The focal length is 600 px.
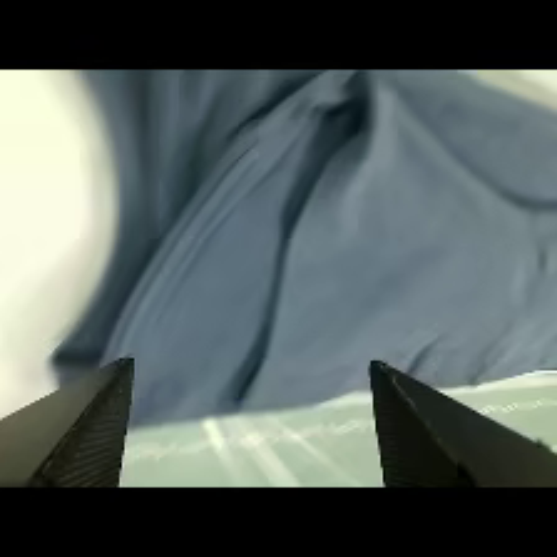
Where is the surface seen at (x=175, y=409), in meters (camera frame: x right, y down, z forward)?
(-0.040, 0.058, 0.286)

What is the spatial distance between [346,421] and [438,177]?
15.7cm

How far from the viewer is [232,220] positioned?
0.25 meters

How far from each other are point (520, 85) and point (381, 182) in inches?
3.66

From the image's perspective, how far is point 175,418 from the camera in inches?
11.38

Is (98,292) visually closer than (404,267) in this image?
Yes

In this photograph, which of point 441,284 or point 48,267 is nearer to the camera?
point 48,267

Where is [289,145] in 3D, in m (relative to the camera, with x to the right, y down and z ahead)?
(0.012, -0.059, 0.245)

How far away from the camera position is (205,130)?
22.2cm

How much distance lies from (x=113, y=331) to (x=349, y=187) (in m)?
0.12

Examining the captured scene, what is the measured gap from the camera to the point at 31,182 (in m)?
0.20

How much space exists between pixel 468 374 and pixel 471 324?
4.9 centimetres

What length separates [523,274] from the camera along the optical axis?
380 mm

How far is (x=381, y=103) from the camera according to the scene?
25.8 cm

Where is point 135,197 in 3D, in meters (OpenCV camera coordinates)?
(-0.046, -0.034, 0.221)

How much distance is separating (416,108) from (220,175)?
10.2 centimetres

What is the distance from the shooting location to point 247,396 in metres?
0.31

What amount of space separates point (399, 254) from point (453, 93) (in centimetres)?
8.4

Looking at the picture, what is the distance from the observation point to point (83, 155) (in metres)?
0.20

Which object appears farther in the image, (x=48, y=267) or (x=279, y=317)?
(x=279, y=317)

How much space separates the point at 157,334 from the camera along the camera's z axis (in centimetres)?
25.8
